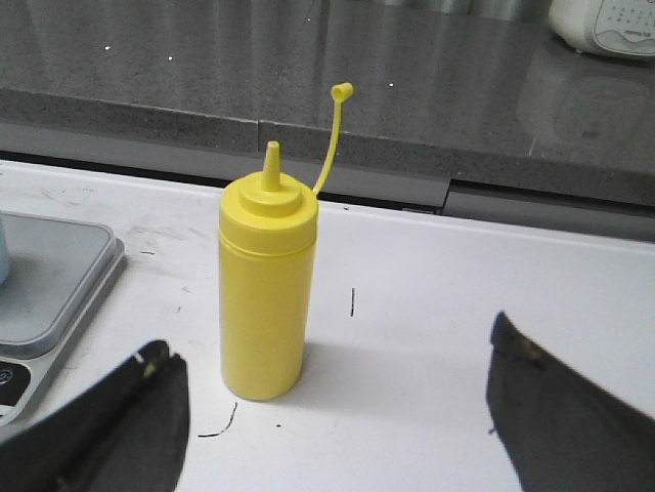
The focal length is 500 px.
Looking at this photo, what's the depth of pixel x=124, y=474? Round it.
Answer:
~9 centimetres
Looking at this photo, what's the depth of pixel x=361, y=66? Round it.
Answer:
~73 centimetres
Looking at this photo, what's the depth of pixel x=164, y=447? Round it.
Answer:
~10 centimetres
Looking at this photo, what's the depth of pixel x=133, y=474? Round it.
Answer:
~9 centimetres
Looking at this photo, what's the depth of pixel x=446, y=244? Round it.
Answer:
~56 centimetres
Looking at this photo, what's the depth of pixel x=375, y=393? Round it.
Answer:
~40 centimetres
